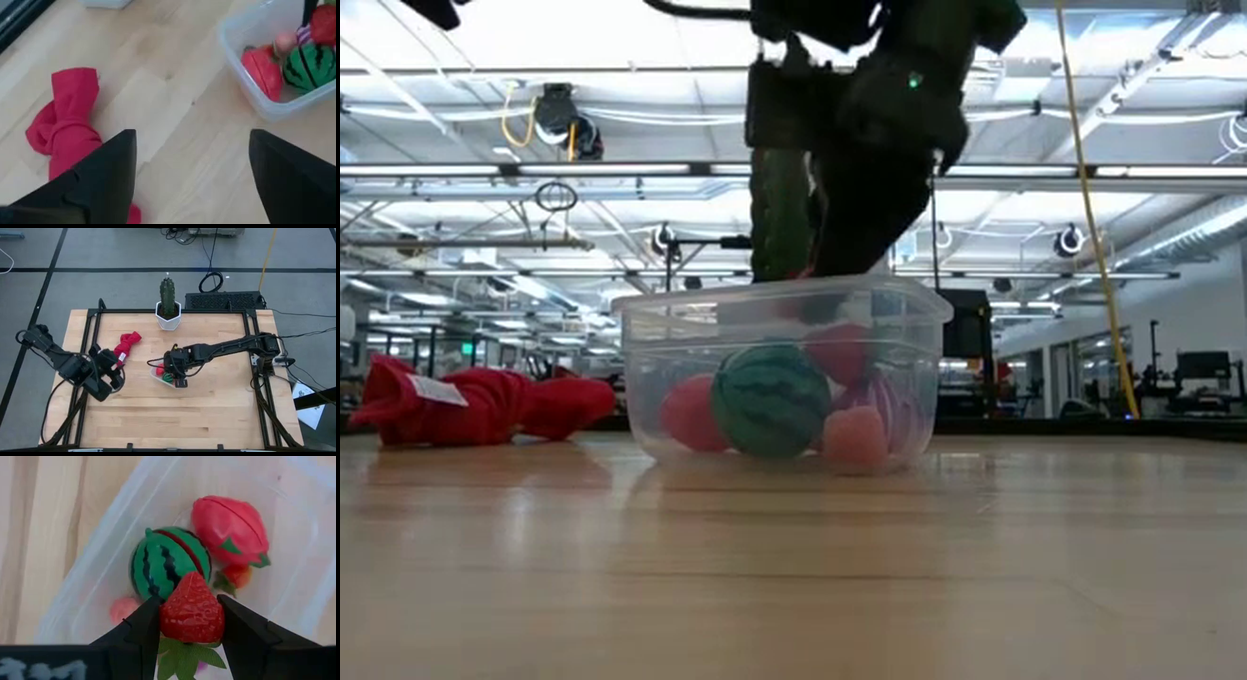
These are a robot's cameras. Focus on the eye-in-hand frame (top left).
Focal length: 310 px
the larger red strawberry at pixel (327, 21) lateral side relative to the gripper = right
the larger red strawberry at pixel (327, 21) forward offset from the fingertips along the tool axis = 21.1 cm
